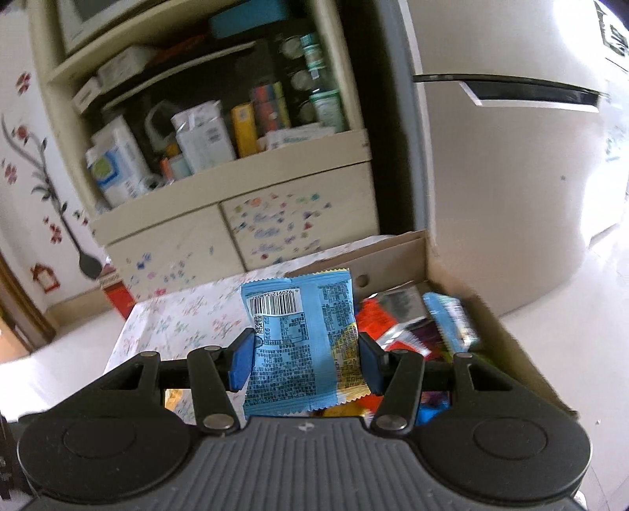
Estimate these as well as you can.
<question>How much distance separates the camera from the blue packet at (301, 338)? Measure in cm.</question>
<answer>Its depth is about 13.2 cm.</answer>
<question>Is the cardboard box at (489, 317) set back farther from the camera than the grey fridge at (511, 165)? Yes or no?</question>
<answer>No</answer>
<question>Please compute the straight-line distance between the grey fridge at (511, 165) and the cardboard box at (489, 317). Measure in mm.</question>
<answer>Approximately 319 mm.</answer>
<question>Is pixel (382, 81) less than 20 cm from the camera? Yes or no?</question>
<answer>No</answer>
